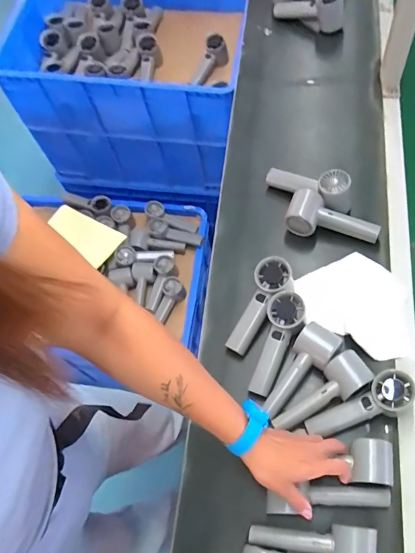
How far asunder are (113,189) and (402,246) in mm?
951

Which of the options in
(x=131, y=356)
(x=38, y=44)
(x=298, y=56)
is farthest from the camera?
(x=38, y=44)

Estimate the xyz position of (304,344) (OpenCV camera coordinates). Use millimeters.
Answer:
(144, 102, 577)

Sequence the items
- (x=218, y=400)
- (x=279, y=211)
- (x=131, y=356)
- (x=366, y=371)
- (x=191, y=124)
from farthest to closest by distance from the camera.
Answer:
(x=191, y=124), (x=279, y=211), (x=366, y=371), (x=218, y=400), (x=131, y=356)

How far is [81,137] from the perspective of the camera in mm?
1268

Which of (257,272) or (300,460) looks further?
(257,272)

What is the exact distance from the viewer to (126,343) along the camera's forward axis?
0.38 m

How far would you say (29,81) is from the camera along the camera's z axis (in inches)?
46.19

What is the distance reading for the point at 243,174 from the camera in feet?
2.69

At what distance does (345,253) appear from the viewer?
69.3cm

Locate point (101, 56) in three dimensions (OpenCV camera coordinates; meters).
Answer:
(-0.266, -0.574, 1.301)

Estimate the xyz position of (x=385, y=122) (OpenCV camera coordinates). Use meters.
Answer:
(0.359, -0.298, 0.829)

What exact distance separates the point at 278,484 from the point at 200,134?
3.155ft

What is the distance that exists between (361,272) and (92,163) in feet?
3.06

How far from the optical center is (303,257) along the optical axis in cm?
71.6

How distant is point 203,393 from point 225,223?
16.57 inches

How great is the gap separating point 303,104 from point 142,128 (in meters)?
0.47

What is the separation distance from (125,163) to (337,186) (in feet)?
2.55

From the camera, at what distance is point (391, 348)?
58.3cm

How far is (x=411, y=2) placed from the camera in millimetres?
947

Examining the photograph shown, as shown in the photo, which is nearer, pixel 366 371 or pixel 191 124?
pixel 366 371

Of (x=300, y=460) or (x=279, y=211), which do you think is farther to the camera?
(x=279, y=211)

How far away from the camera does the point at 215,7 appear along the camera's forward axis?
1349 millimetres
